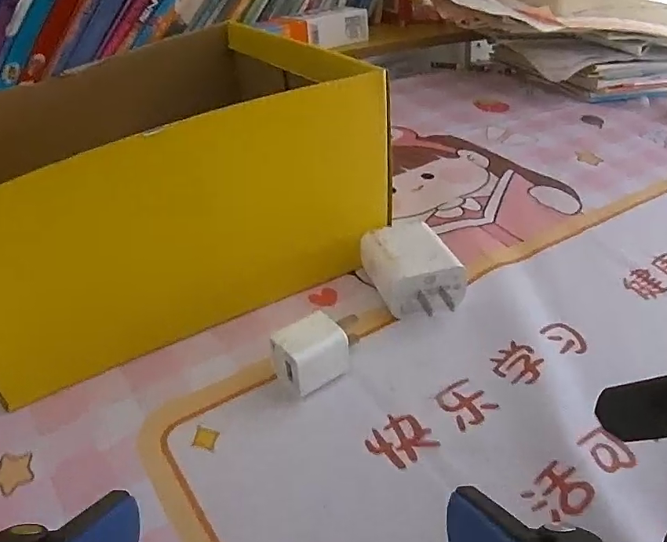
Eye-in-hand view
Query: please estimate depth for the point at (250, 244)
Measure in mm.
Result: That's 295 millimetres.
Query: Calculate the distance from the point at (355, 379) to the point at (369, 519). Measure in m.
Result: Roughly 0.077 metres in a straight line.
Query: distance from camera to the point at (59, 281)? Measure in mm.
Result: Around 247 millimetres.
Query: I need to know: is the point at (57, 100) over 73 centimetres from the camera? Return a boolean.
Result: False
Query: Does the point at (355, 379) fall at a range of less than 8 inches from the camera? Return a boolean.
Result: False
